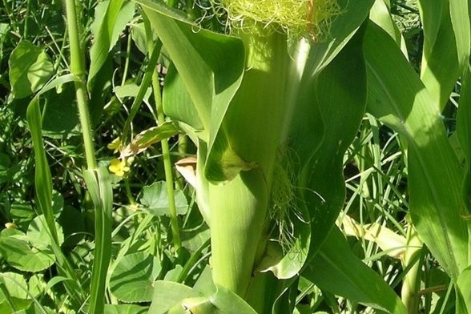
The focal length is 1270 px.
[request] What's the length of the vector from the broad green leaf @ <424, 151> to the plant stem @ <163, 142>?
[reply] 23.8 cm
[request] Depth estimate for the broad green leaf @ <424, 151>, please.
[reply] 84.6 cm
